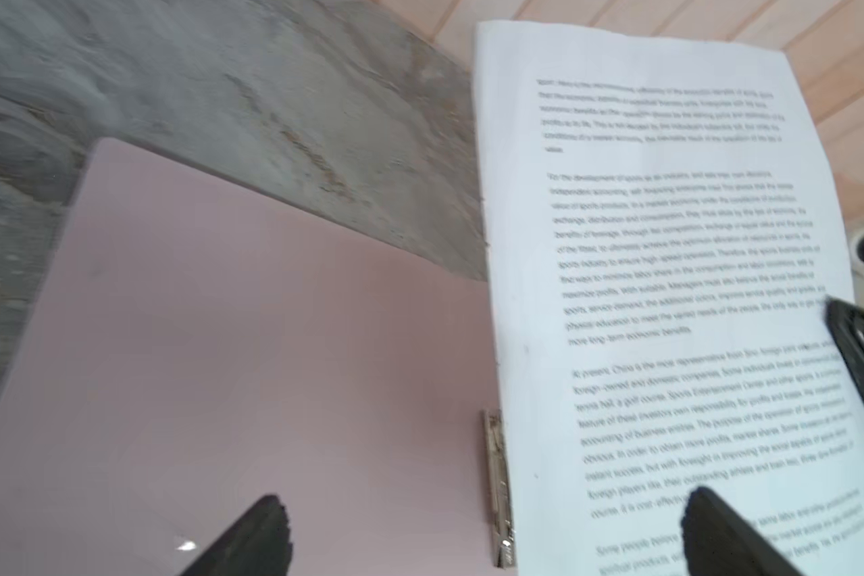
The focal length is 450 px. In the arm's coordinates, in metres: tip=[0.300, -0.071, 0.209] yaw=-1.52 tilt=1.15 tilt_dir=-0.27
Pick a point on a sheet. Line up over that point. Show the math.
Sheet: pixel (657, 259)
Where the gripper would land: (251, 558)
Gap right in the image ≈ 0.101 m
Gap up in the image ≈ 0.099 m
Image right, in the arm's axes = (cos(yaw), sin(yaw)) = (cos(-1.52), sin(-1.52)) = (0.051, -0.999)
Image up, in the arm's axes = (-sin(yaw), cos(yaw)) = (0.999, 0.051)
Move = gap right * image right + gap up * image up = 0.101 * (0.051, -0.999) + 0.099 * (0.999, 0.051) = (0.104, -0.096) m
New position = tip + move = (0.300, -0.071) + (0.104, -0.096) = (0.404, -0.167) m
Distance to move = sqrt(0.104^2 + (-0.096)^2) = 0.142 m
Already lined up (within 0.02 m)? 0.142 >= 0.02, so no
